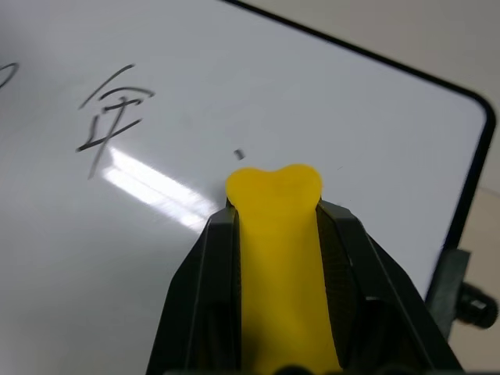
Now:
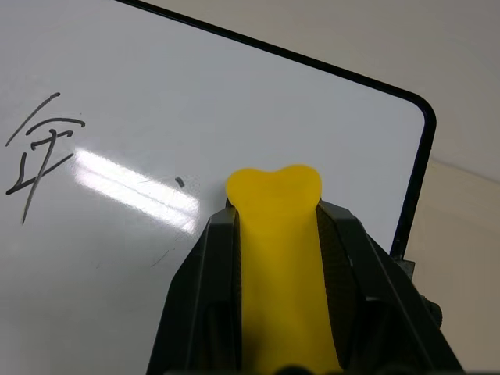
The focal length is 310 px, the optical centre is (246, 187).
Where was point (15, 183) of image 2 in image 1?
[86, 142]
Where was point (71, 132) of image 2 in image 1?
[139, 101]
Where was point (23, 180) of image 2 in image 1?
[93, 140]
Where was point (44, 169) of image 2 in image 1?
[113, 131]
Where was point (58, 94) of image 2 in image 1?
[132, 66]
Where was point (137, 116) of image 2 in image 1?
[202, 92]
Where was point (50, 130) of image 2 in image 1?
[121, 98]
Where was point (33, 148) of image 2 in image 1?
[105, 112]
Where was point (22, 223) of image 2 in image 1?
[88, 178]
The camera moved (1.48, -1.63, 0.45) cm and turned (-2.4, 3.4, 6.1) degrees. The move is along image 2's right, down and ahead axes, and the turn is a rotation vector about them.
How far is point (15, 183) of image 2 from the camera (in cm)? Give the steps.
Same point in image 1: (86, 142)
Lens distortion: small
Corrected for the turn = (86, 142) rotated by (2.4, -3.4, -6.1) degrees = (56, 146)
Disparity in x = 56 − 15 = 41 px
Pixels from centre = 56 − 246 = -190 px
Depth = (focal length × move right − pixels from centre × move ahead) ÷ disparity = (310 × 1.48 − (-190) × 0.45) ÷ 41 = (458.8 − (-85.5)) ÷ 41 = 544.3 ÷ 41 = 13.3 cm
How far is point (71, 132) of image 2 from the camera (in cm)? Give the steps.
Same point in image 1: (139, 101)
Lens distortion: small
Corrected for the turn = (139, 101) rotated by (2.4, -3.4, -6.1) degrees = (107, 98)
Disparity in x = 107 − 71 = 36 px
Pixels from centre = 107 − 246 = -139 px
Depth = (focal length × move right − pixels from centre × move ahead) ÷ disparity = (310 × 1.48 − (-139) × 0.45) ÷ 36 = (458.8 − (-62.55)) ÷ 36 = 521.35 ÷ 36 = 14.5 cm
